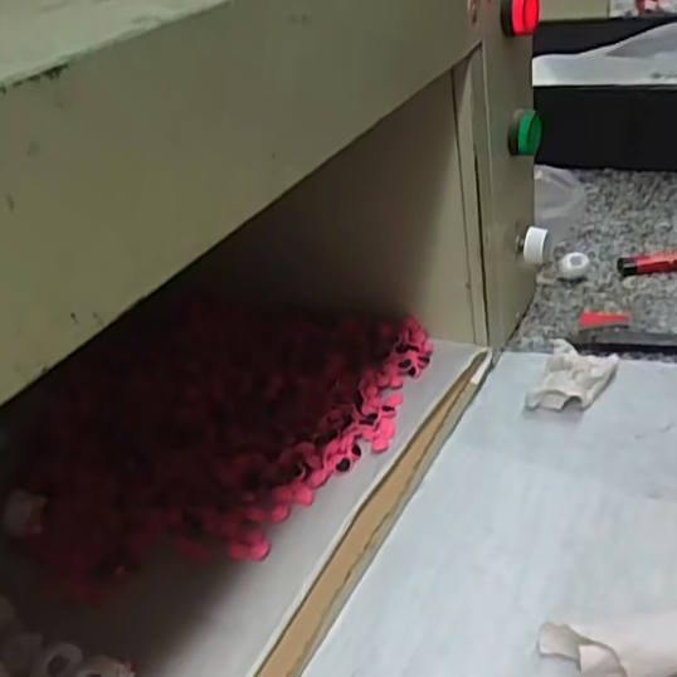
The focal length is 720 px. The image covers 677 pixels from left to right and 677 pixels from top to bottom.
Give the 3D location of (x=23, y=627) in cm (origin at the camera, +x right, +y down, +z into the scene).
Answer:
(-15.8, 14.5, 36.0)

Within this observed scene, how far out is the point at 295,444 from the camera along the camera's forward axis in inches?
17.05

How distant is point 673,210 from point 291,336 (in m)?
0.444

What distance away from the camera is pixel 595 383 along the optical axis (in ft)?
1.557

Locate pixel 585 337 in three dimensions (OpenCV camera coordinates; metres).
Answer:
(0.184, 0.000, 0.536)

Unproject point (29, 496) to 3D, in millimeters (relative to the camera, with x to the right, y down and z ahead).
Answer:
(-187, 96, 435)

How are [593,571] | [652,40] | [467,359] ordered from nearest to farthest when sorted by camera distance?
1. [593,571]
2. [467,359]
3. [652,40]

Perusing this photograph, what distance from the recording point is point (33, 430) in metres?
0.481

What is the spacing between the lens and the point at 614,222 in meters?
0.720

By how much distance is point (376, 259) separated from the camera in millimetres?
599

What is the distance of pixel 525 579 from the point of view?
360 millimetres

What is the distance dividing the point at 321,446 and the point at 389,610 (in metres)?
0.113

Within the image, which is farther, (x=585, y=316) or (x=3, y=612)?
(x=585, y=316)

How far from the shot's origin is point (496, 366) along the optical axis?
0.530 metres

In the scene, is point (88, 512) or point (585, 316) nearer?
point (88, 512)

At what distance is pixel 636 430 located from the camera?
17.44 inches

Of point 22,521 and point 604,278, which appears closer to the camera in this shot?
point 22,521

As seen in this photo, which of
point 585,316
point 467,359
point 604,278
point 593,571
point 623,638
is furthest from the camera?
point 604,278

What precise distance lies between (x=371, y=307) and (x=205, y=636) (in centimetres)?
35.4

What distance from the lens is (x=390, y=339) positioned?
0.512m

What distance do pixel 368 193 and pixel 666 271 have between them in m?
0.276

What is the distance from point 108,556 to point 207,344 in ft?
0.637

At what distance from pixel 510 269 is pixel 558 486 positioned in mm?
177
